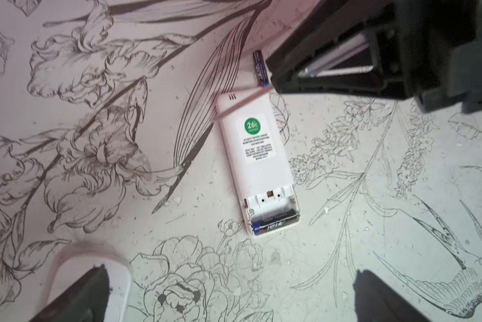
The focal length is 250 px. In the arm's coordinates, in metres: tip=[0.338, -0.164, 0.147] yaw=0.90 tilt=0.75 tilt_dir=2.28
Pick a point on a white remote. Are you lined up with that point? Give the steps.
White remote: pixel (80, 263)
Spot straight below the gripper: (200, 246)
Gap right in the picture ≈ -0.091 m
Gap up in the picture ≈ -0.007 m
Picture right, in the arm's axes = (cos(yaw), sin(yaw)) = (cos(0.90), sin(0.90)) = (0.622, 0.783)
Picture up, in the arm's axes = (-sin(yaw), cos(yaw)) = (-0.783, 0.622)
Move = gap right × picture right + gap up × picture up = -0.091 × (0.622, 0.783) + (-0.007) × (-0.783, 0.622) = (-0.051, -0.076) m
New position = tip + move = (0.338, -0.164) + (-0.051, -0.076) = (0.287, -0.240) m
Distance to move = √((-0.051)² + (-0.076)²) = 0.092 m
Lined up (within 0.02 m)? 0.092 ≥ 0.02, so no
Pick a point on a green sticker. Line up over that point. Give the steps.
Green sticker: pixel (252, 126)
Spot straight below the gripper: (200, 246)
Gap right in the picture ≈ 0.047 m
Gap up in the picture ≈ 0.102 m
Picture right, in the arm's axes = (cos(yaw), sin(yaw)) = (cos(0.90), sin(0.90)) = (0.622, 0.783)
Picture up, in the arm's axes = (-sin(yaw), cos(yaw)) = (-0.783, 0.622)
Move = gap right × picture right + gap up × picture up = 0.047 × (0.622, 0.783) + 0.102 × (-0.783, 0.622) = (-0.051, 0.100) m
New position = tip + move = (0.338, -0.164) + (-0.051, 0.100) = (0.287, -0.064) m
Distance to move = √((-0.051)² + 0.100²) = 0.112 m
Lined up before moving (within 0.02 m)? 0.112 ≥ 0.02, so no
